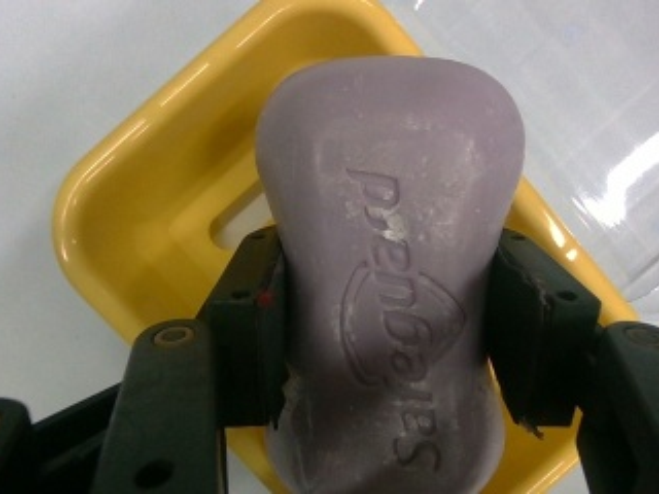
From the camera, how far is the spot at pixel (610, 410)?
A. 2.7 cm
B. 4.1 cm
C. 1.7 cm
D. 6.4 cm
D
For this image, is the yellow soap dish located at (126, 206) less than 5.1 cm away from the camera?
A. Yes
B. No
B
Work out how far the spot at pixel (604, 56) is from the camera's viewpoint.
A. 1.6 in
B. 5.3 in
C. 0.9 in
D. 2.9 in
B
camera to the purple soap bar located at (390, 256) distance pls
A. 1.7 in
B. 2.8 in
B
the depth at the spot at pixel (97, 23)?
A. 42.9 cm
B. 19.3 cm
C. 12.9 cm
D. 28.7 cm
C
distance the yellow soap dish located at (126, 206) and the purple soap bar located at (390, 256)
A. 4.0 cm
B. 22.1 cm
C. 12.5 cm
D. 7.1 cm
D
